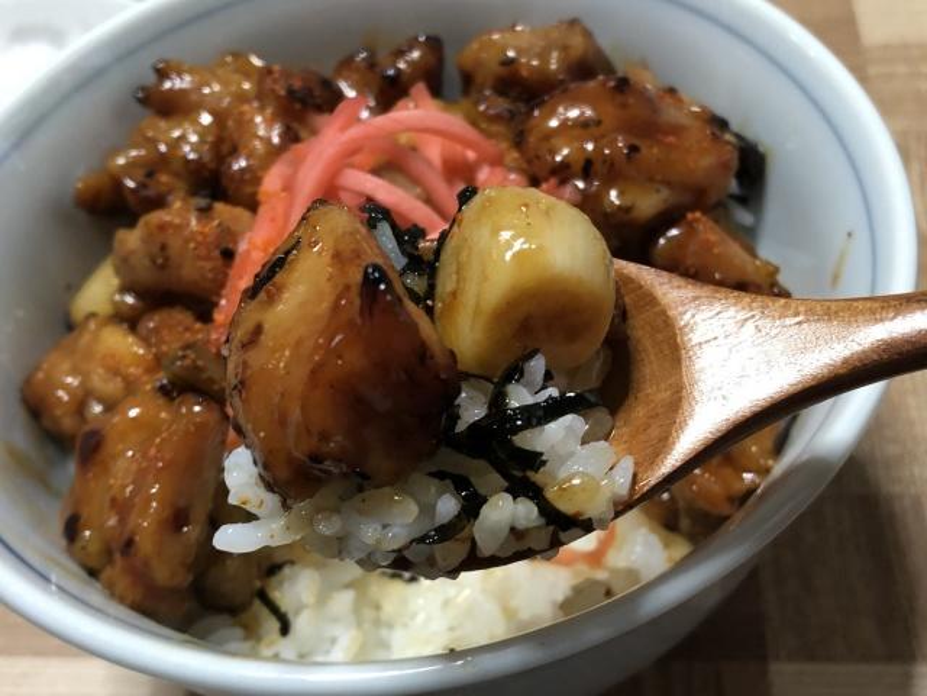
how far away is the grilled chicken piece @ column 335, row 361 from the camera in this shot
20.4 centimeters
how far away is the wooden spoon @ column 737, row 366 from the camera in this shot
22.6 centimeters
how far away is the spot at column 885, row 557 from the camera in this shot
27.5 centimeters
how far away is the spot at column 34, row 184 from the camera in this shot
29.5 centimeters
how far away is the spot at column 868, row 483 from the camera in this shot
28.4 centimeters
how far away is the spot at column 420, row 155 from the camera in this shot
28.9 centimeters
